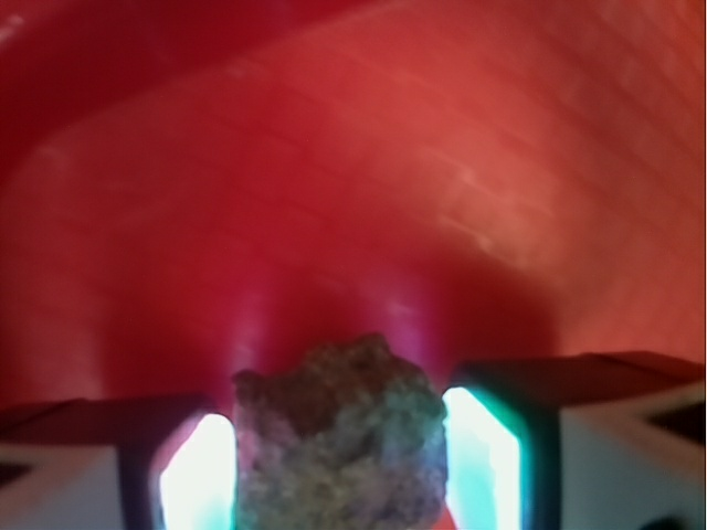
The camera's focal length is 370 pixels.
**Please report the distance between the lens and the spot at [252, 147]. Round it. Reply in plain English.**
Somewhere near 7 cm.

